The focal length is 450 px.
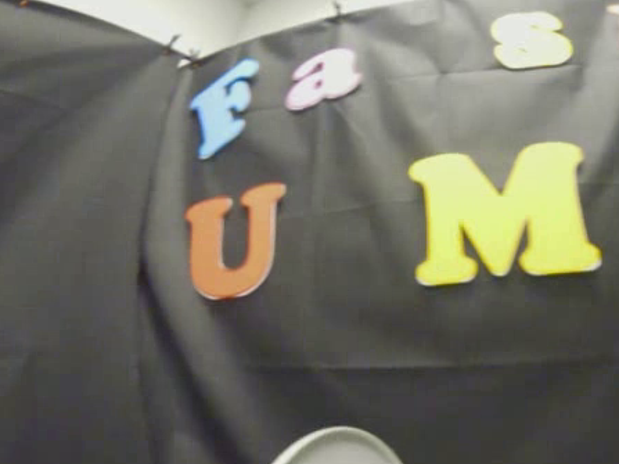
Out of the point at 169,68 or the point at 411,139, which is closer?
the point at 411,139

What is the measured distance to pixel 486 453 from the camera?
2.578 feet

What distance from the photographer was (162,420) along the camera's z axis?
1.180 m

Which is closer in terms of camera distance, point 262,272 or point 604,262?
point 604,262

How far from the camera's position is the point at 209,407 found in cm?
114.1

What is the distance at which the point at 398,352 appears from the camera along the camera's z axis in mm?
952

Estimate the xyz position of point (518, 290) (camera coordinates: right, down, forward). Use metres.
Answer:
(0.432, 0.131, 0.848)

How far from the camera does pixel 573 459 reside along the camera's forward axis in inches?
26.99

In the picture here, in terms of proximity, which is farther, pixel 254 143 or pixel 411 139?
pixel 254 143

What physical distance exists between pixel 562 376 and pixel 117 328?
3.813ft

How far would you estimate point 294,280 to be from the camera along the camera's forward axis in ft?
3.750

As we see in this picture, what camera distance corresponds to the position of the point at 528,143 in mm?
918

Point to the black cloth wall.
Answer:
(7, 374)

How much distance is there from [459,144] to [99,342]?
3.612 feet

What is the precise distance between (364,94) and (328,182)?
305 millimetres

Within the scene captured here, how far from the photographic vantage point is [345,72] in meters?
1.233

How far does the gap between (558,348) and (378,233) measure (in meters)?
0.510

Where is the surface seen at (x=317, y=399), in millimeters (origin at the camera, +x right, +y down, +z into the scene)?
(5, 464, 1029)
